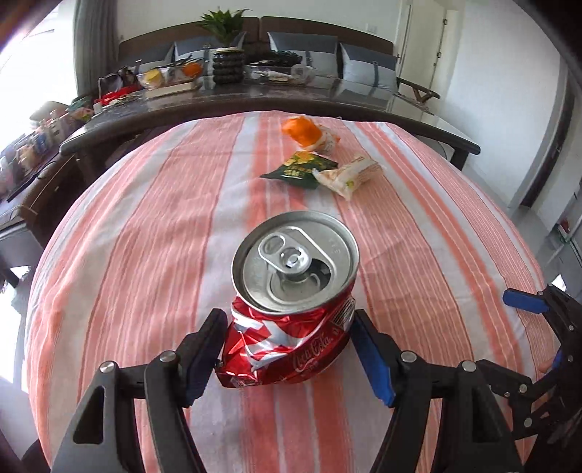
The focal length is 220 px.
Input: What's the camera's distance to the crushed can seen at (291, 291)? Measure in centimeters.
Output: approximately 8.7 cm
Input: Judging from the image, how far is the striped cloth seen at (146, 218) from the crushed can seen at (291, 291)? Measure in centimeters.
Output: approximately 15.9 cm
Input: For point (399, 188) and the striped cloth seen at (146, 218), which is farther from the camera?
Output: point (399, 188)
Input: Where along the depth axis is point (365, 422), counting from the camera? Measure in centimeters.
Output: approximately 8.9 cm
